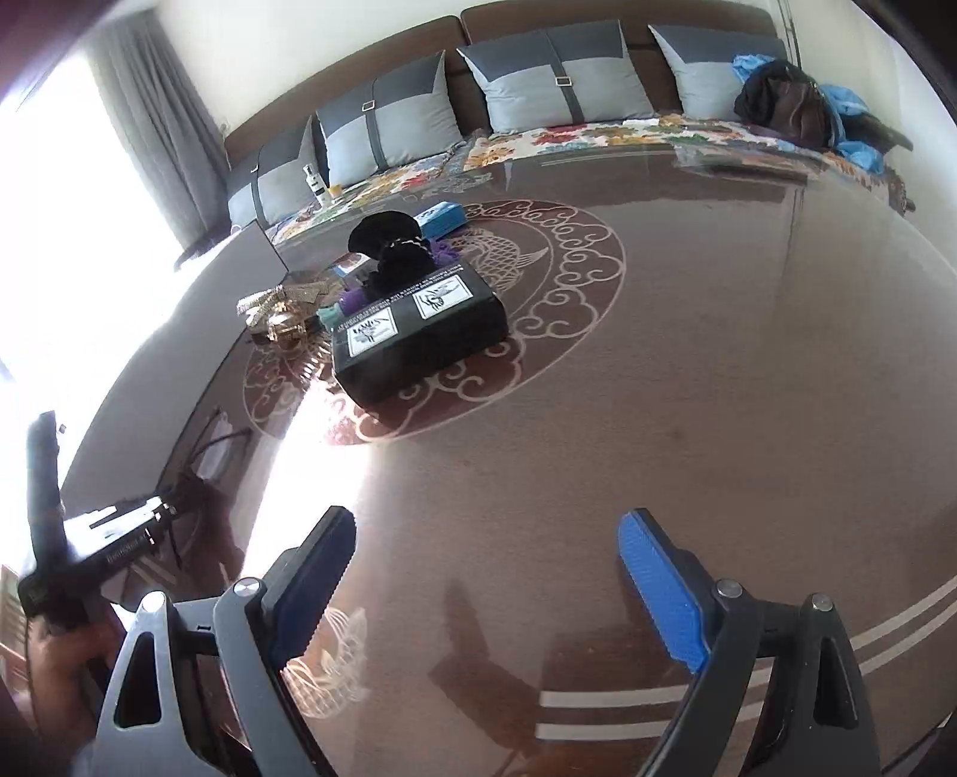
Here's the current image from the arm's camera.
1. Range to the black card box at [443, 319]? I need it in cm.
19.7 centimetres
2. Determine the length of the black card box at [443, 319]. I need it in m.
0.100 metres
